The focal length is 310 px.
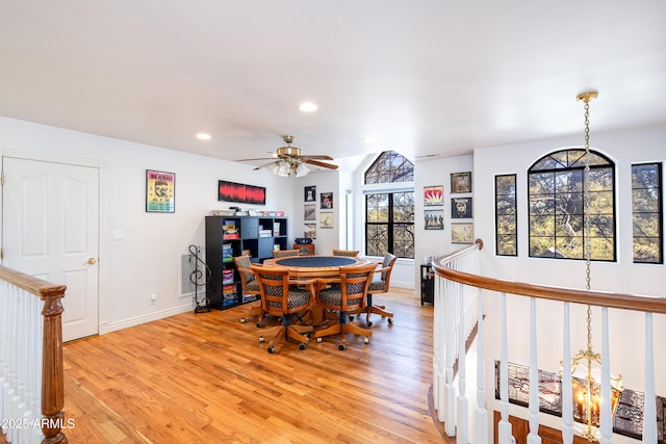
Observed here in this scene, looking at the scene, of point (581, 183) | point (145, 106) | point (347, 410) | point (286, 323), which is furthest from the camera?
point (581, 183)

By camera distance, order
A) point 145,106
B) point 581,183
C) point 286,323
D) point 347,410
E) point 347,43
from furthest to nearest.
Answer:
point 581,183 → point 286,323 → point 145,106 → point 347,410 → point 347,43

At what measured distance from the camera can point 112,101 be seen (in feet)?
8.89

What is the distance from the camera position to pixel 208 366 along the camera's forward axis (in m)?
2.86

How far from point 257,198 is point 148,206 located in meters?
2.04

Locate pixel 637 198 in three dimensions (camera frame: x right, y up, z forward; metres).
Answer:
(3.59, 0.28, 3.62)

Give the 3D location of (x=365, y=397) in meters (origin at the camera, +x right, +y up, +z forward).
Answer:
(0.25, -1.34, 2.35)

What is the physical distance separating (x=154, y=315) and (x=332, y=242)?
338cm

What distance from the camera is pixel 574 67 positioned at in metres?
2.18

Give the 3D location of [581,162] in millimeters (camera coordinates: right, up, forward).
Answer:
(3219, 769, 3980)

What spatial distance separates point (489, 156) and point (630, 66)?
91.1 inches

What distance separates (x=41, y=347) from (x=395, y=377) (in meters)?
2.41

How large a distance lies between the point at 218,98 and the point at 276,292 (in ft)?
6.43

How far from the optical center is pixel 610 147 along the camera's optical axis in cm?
373

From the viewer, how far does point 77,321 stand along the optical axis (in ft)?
11.7

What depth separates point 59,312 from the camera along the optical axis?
157 centimetres

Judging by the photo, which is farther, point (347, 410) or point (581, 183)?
point (581, 183)

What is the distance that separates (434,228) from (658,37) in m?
3.68

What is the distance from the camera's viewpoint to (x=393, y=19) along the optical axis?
165cm

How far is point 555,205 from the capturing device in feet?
13.5

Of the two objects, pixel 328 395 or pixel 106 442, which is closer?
pixel 106 442

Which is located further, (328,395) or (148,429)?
(328,395)

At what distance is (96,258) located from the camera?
3727 mm
